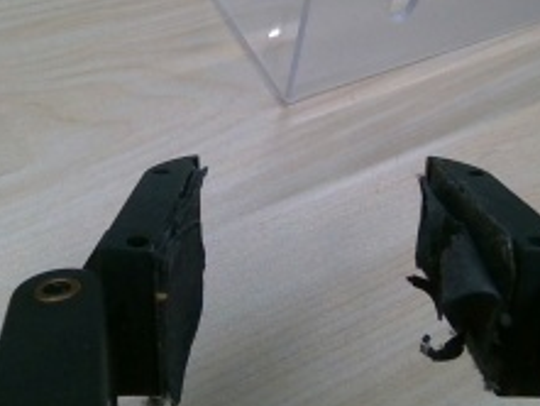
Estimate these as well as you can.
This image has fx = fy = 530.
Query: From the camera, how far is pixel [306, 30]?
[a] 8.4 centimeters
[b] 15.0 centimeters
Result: b
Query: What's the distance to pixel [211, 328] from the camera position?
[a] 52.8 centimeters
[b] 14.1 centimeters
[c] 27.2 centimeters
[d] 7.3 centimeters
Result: b
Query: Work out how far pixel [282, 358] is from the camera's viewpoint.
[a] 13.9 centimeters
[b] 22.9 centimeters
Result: a
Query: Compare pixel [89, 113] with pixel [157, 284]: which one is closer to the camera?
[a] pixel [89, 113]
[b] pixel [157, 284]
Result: b
